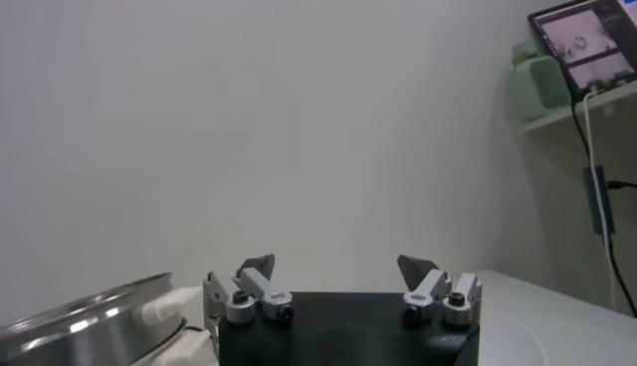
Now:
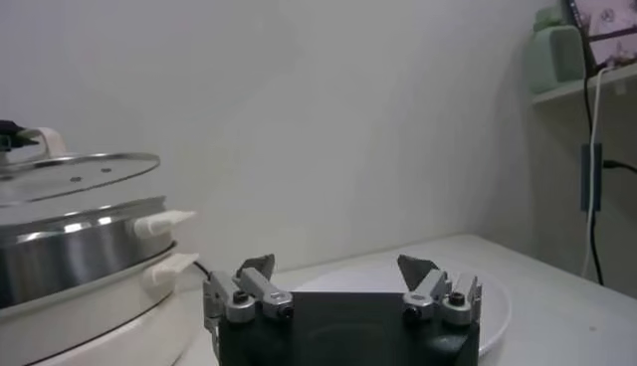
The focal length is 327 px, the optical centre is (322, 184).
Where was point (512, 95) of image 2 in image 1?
[504, 127]
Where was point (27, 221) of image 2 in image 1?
[31, 327]
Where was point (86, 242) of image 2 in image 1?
[92, 339]
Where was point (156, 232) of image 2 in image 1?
[164, 316]
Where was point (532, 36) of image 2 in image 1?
[513, 70]
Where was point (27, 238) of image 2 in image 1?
[31, 345]
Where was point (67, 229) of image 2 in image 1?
[73, 328]
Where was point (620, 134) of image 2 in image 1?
[618, 152]
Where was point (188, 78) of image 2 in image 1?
[187, 148]
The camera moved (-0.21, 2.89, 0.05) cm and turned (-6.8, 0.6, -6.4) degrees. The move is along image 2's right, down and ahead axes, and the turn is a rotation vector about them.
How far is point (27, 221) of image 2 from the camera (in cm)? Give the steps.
In image 1: (31, 327)
Lens distortion: small
Corrected for the turn = (31, 327) rotated by (6.8, -0.6, 6.4) degrees = (24, 252)
Shift in y = 252 - 221 = 31 px
Pixels from centre = 252 - 184 = 68 px
Depth = (focal length * move down - pixels from centre * move ahead) / shift = (327 * 2.89 - 68 * 0.05) / 31 = (945.03 - 3.4) / 31 = 941.63 / 31 = 30.4 cm
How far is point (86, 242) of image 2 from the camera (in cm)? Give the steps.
In image 1: (92, 339)
Lens distortion: small
Corrected for the turn = (92, 339) rotated by (6.8, -0.6, 6.4) degrees = (84, 270)
Shift in y = 270 - 242 = 28 px
Pixels from centre = 270 - 184 = 86 px
Depth = (focal length * move down - pixels from centre * move ahead) / shift = (327 * 2.89 - 86 * 0.05) / 28 = (945.03 - 4.3) / 28 = 940.73 / 28 = 33.6 cm
